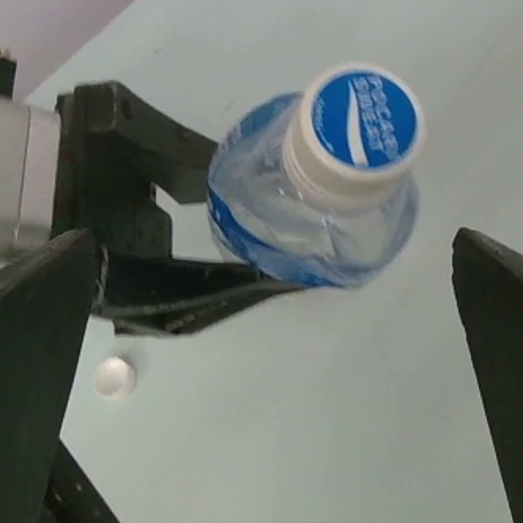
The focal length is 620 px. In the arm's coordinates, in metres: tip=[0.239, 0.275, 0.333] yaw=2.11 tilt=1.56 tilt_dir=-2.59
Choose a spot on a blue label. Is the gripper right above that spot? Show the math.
Blue label: pixel (366, 120)
Spot straight below the gripper: (424, 494)
Offset right in the image ≈ 0.028 m (measured parallel to the ground, though from here the point appears left of the landing spot)
Offset up in the image ≈ 0.017 m
Image right, in the arm's axes = (cos(yaw), sin(yaw)) = (cos(2.11), sin(2.11)) = (-0.513, 0.858)
Image up, in the arm's axes = (-sin(yaw), cos(yaw)) = (-0.858, -0.513)
Move = offset right * image right + offset up * image up = 0.028 * (-0.513, 0.858) + 0.017 * (-0.858, -0.513) = (-0.029, 0.015) m
Goal = tip + move = (0.239, 0.275) + (-0.029, 0.015) = (0.210, 0.290) m
Distance to move = sqrt((-0.029)^2 + 0.015^2) = 0.033 m
Lined up (within 0.02 m)? 0.033 >= 0.02, so no
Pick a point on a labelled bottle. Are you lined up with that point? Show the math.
Labelled bottle: pixel (312, 200)
Spot straight below the gripper: (424, 494)
Offset right in the image ≈ 0.009 m (measured parallel to the ground, though from here the point appears left of the landing spot)
Offset up in the image ≈ 0.015 m
Image right, in the arm's axes = (cos(yaw), sin(yaw)) = (cos(2.11), sin(2.11)) = (-0.513, 0.858)
Image up, in the arm's axes = (-sin(yaw), cos(yaw)) = (-0.858, -0.513)
Move = offset right * image right + offset up * image up = 0.009 * (-0.513, 0.858) + 0.015 * (-0.858, -0.513) = (-0.017, 0.000) m
Goal = tip + move = (0.239, 0.275) + (-0.017, 0.000) = (0.222, 0.275) m
Distance to move = sqrt((-0.017)^2 + 0.000^2) = 0.017 m
Lined up (within 0.02 m)? 0.017 < 0.02, so yes
